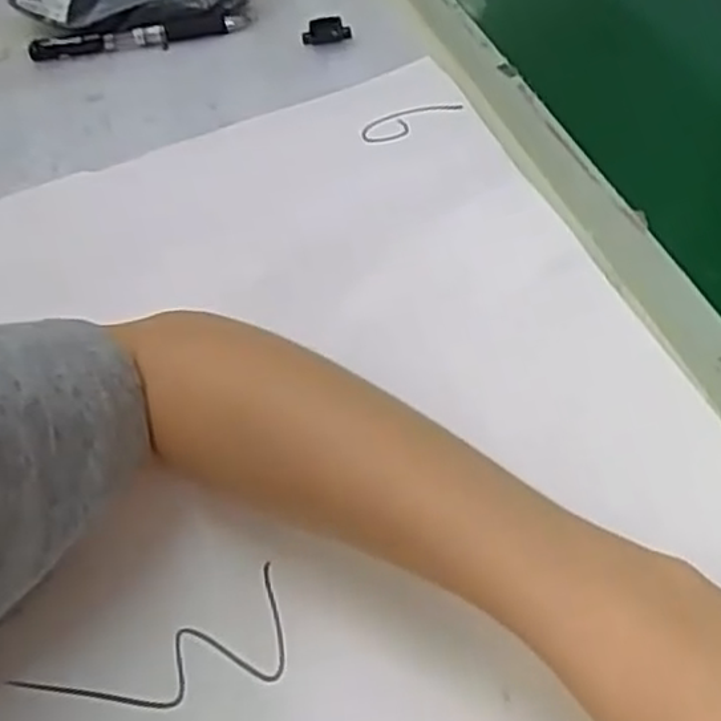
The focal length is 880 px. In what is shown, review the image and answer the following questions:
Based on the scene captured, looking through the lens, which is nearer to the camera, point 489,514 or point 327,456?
point 489,514

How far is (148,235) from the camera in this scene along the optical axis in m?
0.467

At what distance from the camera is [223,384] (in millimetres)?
290

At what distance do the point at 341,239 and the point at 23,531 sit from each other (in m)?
0.201

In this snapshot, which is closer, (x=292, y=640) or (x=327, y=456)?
(x=327, y=456)

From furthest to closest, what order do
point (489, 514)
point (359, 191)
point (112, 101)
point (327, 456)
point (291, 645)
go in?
point (112, 101) > point (359, 191) > point (291, 645) > point (327, 456) > point (489, 514)

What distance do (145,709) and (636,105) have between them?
589mm

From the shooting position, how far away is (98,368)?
0.289 metres

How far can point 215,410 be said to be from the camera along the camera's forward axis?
11.45 inches

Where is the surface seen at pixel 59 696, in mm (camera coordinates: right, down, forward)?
(-95, 106, 307)

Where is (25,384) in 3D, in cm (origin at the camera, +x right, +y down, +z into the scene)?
(-9.7, 0.6, 27.0)

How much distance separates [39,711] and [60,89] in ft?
1.186

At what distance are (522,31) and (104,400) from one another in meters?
0.567

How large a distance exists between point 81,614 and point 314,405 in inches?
4.61

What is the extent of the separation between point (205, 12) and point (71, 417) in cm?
35.8

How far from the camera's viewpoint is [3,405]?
0.861 feet

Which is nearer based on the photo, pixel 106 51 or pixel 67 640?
pixel 67 640

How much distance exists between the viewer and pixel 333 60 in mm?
508

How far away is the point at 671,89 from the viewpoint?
0.681 metres

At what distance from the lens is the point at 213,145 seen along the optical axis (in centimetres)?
47.1

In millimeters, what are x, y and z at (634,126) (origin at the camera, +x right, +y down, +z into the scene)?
(229, -196, 700)

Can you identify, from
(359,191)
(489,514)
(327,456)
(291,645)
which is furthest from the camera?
(359,191)

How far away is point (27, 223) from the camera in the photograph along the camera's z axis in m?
0.468
